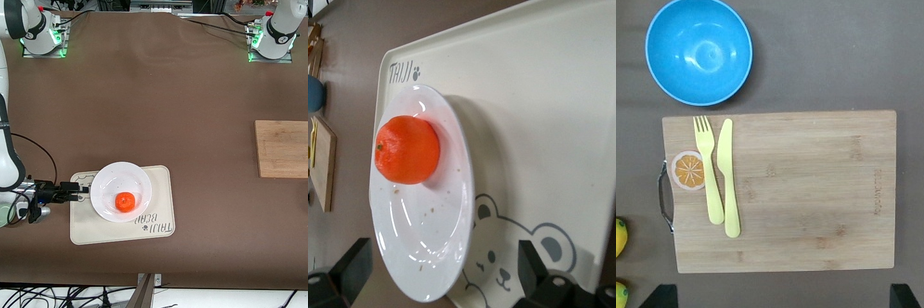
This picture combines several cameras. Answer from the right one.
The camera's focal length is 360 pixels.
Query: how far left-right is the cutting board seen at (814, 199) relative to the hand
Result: right: 2 centimeters
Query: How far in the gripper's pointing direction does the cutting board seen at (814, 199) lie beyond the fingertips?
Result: 36 centimeters
